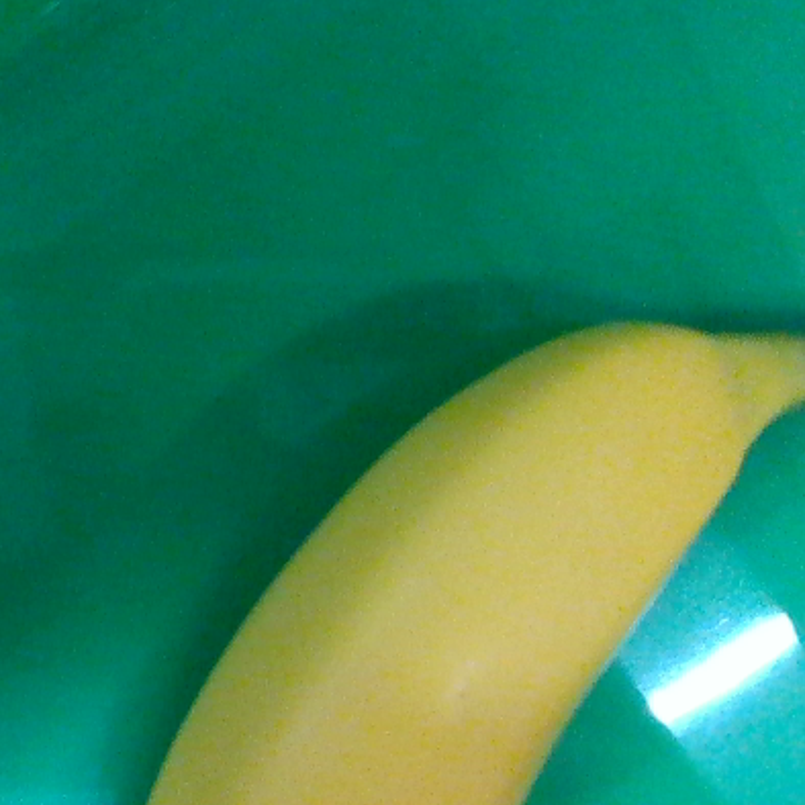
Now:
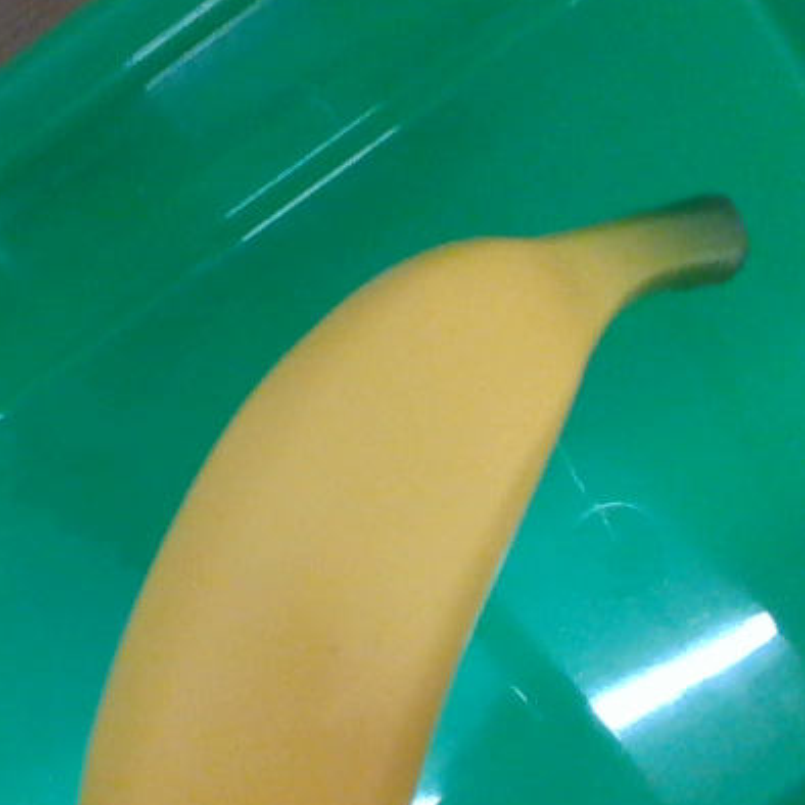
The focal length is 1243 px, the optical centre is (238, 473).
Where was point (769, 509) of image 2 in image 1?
out of view
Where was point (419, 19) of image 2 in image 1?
out of view
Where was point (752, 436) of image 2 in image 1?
out of view
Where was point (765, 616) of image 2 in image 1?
out of view
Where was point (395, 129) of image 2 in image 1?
out of view
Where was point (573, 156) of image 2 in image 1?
out of view
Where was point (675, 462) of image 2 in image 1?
out of view
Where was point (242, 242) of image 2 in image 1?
out of view
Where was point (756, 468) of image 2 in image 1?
out of view
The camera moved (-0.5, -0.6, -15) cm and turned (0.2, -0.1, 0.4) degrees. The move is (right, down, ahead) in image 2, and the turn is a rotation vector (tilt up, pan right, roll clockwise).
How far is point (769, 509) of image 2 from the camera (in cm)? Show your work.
In image 1: out of view, so can't triangulate
Depth by eye ≈ 31.0 cm
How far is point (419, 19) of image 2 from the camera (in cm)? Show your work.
In image 1: out of view, so can't triangulate
Depth by eye ≈ 28.4 cm
